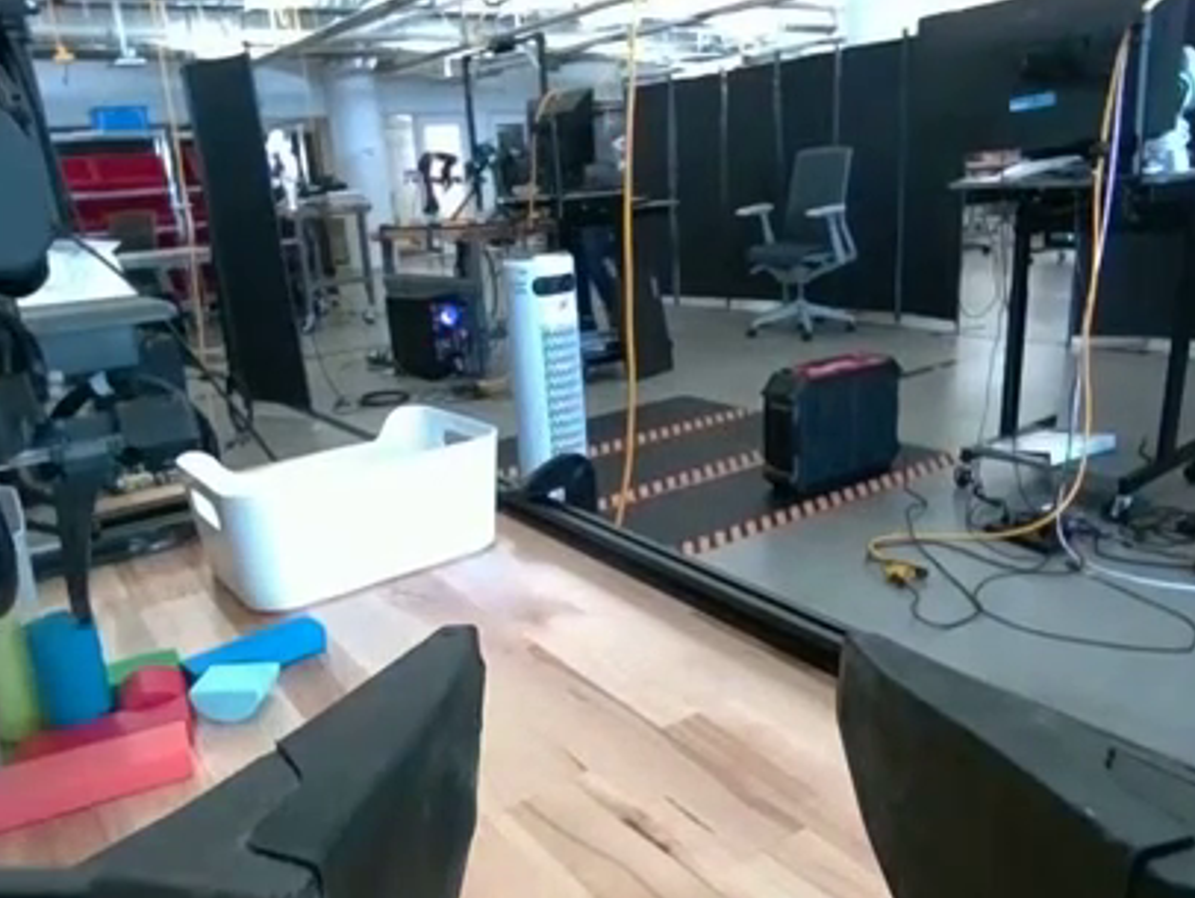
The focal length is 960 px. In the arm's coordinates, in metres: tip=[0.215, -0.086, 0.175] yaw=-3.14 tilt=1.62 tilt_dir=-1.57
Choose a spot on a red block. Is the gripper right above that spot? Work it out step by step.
Red block: pixel (27, 793)
Spot straight below the gripper: below the picture
Offset right in the picture ≈ -0.259 m
Offset up in the picture ≈ 0.253 m
Picture right, in the arm's axes = (cos(yaw), sin(yaw)) = (cos(-3.14), sin(-3.14)) = (-1.000, -0.002)
Picture up, in the arm's axes = (-sin(yaw), cos(yaw)) = (0.002, -1.000)
Move = offset right * picture right + offset up * picture up = -0.259 * (-1.000, -0.002) + 0.253 * (0.002, -1.000) = (0.260, -0.252) m
Target = tip + move = (0.215, -0.086) + (0.260, -0.252) = (0.475, -0.338) m
Length of the move = sqrt(0.260^2 + (-0.252)^2) = 0.362 m
Lined up (within 0.02 m)? 0.362 >= 0.02, so no
